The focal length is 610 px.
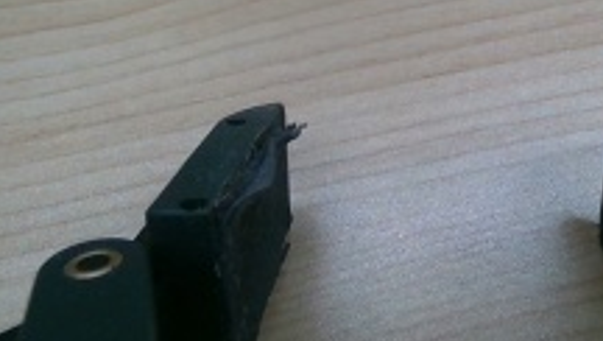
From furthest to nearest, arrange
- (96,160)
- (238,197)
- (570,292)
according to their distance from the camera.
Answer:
1. (96,160)
2. (570,292)
3. (238,197)

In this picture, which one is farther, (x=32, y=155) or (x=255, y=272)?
(x=32, y=155)

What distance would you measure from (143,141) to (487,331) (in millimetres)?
74

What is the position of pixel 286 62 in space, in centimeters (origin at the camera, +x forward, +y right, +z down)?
(13.1, -0.3, -2.3)

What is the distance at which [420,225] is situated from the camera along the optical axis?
0.108m

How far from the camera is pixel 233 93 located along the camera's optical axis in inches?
5.03

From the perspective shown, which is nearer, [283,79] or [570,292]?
[570,292]

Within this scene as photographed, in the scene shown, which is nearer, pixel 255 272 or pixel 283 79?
pixel 255 272

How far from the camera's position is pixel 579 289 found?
0.098m

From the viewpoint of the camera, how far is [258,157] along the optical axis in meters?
0.084

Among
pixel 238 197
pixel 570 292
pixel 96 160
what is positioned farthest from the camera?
pixel 96 160

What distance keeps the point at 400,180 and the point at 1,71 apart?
8.9 cm

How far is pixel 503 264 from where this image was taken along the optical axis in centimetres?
10.2

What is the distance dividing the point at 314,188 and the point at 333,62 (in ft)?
0.100

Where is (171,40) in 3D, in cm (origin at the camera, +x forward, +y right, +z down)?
(13.7, -2.8, -2.9)

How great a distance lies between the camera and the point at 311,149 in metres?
0.119

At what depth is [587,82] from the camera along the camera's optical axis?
11.8 cm

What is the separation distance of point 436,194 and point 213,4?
0.070 meters

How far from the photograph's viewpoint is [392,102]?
122mm

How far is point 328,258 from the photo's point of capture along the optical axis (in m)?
0.107

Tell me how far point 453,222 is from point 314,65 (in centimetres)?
4.6

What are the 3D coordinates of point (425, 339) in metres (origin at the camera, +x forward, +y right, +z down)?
(0.098, 0.020, 0.027)

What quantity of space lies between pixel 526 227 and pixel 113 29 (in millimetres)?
99
